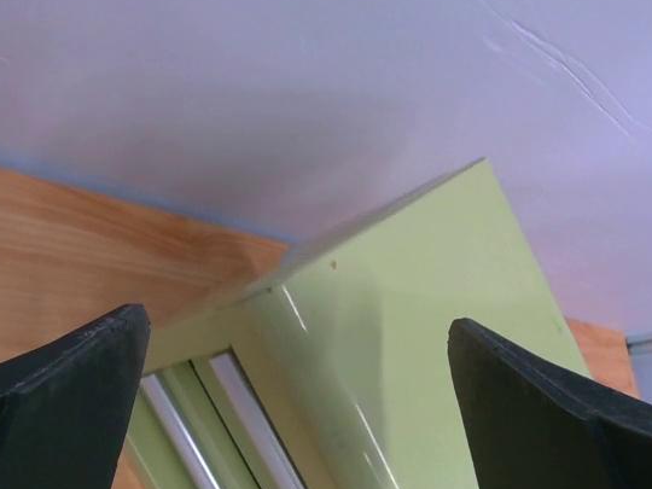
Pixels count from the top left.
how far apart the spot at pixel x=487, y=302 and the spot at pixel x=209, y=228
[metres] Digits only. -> 0.215
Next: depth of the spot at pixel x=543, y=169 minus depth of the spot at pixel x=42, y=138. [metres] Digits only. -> 0.077
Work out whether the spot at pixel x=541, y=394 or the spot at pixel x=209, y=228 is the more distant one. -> spot at pixel x=209, y=228
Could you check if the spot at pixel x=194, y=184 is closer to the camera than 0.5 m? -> yes
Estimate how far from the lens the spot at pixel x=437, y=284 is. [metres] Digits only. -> 0.199
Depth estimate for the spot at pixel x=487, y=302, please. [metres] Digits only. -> 0.214
